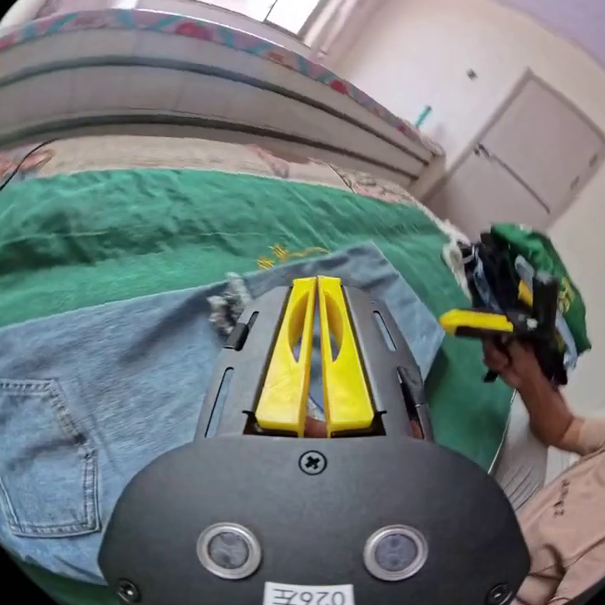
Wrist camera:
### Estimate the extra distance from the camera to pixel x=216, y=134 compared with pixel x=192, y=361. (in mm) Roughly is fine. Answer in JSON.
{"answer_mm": 1096}

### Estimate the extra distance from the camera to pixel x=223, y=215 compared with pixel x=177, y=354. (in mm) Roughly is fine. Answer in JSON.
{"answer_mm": 267}

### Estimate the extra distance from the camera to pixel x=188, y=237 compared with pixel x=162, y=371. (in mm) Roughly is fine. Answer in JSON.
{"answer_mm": 219}

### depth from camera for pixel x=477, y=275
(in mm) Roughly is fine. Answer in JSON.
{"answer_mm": 964}

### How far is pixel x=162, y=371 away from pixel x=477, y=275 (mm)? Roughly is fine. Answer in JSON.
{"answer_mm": 1293}

